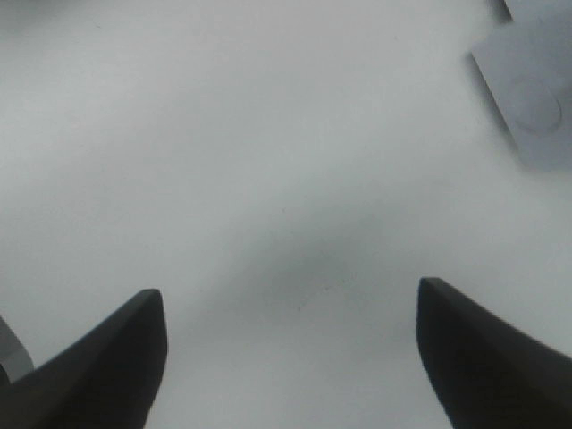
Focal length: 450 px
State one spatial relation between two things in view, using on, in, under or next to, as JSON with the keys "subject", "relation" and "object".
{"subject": "flat grey object with a round mark", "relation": "on", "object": "pale surface"}
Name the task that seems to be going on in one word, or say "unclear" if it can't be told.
Unclear
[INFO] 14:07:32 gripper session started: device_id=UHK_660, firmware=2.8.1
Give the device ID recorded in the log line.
UHK_660
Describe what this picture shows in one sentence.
Two dark, blurry gripper fingers reach in from the bottom over a mostly empty pale surface, with a flat grey object bearing a round mark at the upper right.
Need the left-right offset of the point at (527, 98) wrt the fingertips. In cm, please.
right by 13.1 cm
